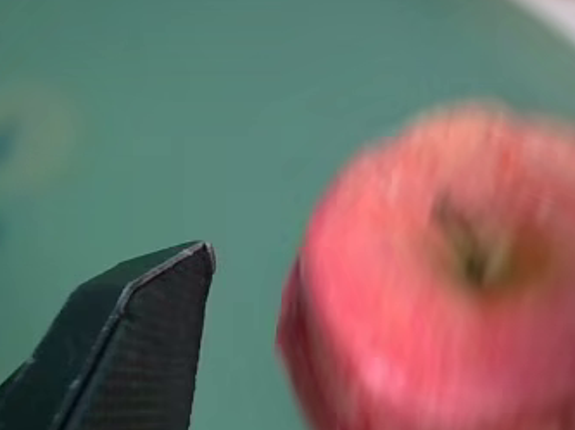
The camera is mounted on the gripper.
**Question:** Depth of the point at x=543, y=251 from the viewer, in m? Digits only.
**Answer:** 0.101

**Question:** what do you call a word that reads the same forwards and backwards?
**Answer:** A palindrome

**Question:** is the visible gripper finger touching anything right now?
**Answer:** No, there's a clear gap between the visible finger and the fruit beside it.

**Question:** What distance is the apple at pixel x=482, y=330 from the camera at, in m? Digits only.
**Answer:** 0.097

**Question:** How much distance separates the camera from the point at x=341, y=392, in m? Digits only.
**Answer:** 0.103

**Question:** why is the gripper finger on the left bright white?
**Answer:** It isn't white, the finger is black.

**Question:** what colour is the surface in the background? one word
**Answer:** Green

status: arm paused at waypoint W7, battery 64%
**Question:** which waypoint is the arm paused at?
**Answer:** Waypoint W7

